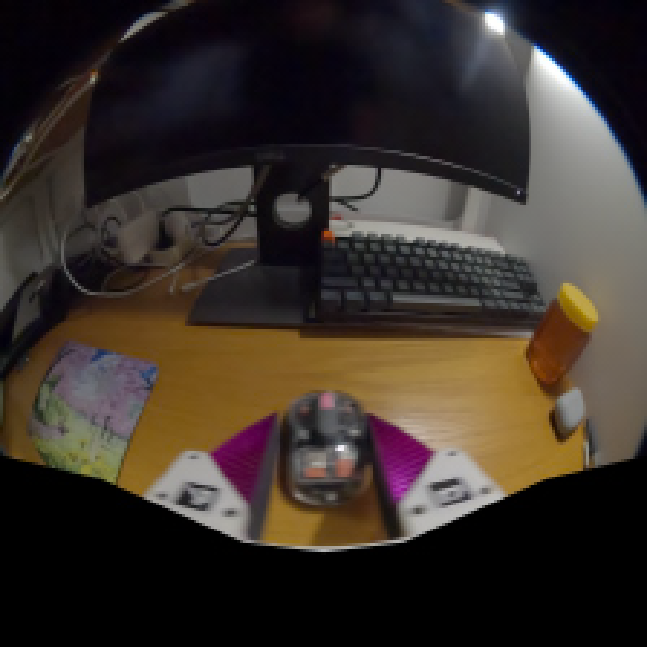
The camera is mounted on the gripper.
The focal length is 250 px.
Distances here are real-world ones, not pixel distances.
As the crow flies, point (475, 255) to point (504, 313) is ten centimetres.
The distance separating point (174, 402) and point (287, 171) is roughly thirty centimetres.
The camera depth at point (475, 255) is thirty-one centimetres.
